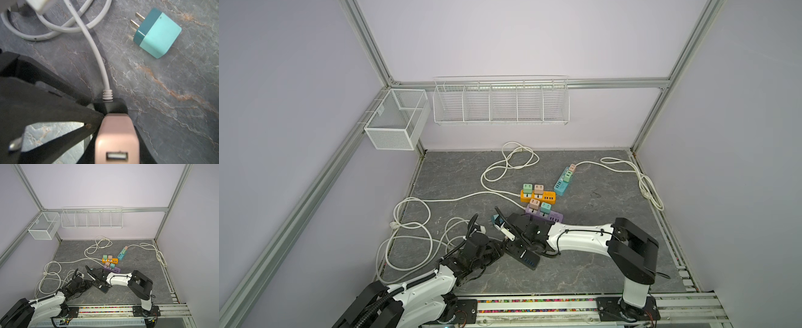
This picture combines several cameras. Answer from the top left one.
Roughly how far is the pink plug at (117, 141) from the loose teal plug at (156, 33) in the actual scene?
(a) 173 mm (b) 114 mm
b
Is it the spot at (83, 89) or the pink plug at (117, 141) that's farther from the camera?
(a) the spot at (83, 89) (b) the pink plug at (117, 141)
a
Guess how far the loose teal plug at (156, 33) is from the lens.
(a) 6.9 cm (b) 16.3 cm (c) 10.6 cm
c
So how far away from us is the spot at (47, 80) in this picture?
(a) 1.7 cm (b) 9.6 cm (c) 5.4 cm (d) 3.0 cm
b
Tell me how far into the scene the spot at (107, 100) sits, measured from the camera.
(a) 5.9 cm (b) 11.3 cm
b
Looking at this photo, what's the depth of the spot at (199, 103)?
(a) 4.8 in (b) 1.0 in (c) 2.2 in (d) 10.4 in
a
